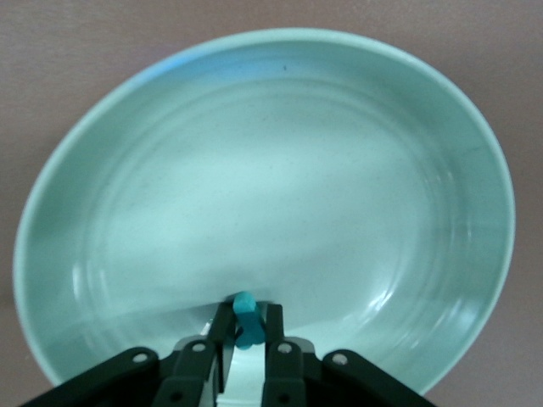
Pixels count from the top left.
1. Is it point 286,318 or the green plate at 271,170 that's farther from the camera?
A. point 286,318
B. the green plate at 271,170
A
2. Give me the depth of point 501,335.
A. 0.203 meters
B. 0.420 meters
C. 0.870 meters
A
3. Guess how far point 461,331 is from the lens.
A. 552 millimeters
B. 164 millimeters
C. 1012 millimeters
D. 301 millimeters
B
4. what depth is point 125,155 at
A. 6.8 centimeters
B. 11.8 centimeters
B
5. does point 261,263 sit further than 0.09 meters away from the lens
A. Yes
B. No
A
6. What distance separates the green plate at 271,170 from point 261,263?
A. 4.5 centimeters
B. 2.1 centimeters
A
